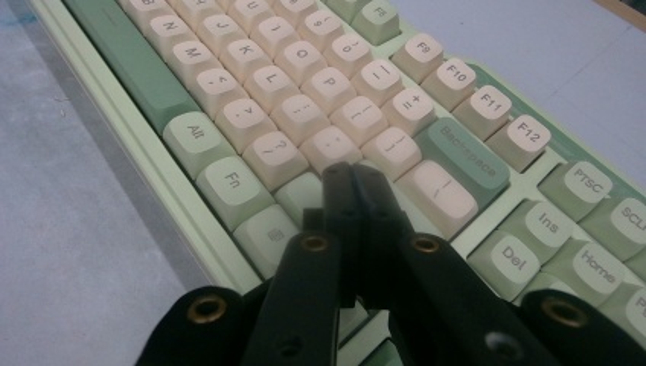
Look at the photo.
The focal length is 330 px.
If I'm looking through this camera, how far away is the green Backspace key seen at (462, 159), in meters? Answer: Close to 0.122 meters.
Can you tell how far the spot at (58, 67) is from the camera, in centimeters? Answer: That's 15.4 centimeters.
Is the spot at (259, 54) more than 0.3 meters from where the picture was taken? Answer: no
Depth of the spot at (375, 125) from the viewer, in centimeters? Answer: Roughly 12.8 centimeters from the viewpoint.
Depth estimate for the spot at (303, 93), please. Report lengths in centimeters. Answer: Its depth is about 13.8 centimeters.
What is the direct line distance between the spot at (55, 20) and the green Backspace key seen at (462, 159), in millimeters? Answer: Straight line: 178 millimeters.
